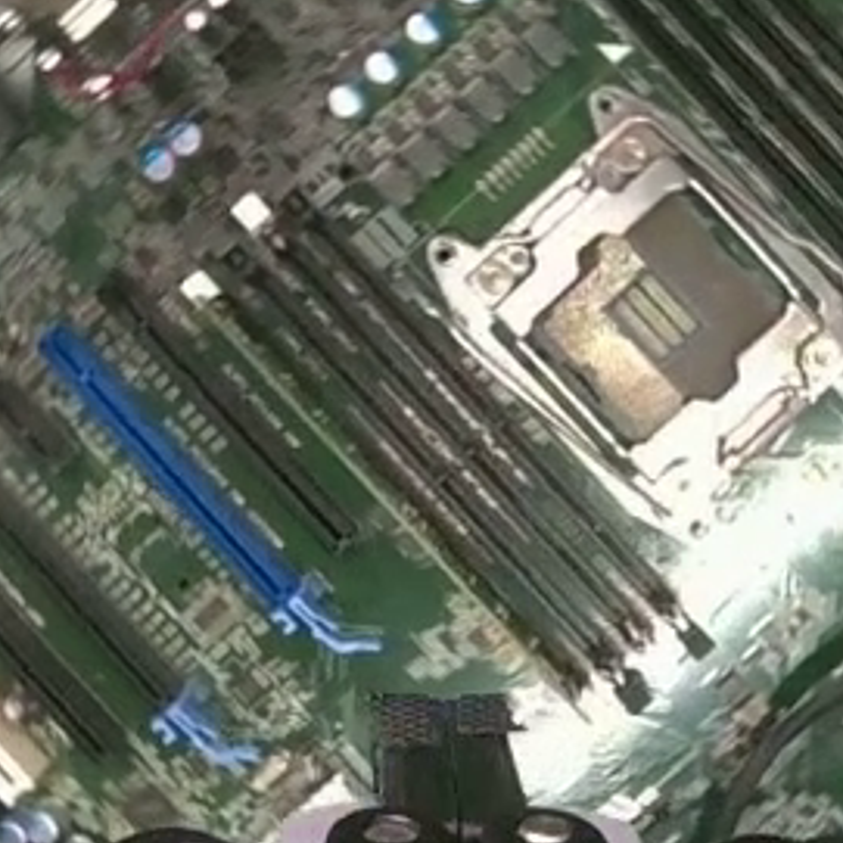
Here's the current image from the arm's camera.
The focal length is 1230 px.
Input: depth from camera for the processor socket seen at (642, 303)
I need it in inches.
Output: roughly 12 in
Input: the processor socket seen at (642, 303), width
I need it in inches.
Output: roughly 3 in
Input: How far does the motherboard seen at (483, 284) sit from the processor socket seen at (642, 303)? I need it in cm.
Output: roughly 4 cm
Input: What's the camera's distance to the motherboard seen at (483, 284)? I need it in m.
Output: roughly 0.31 m
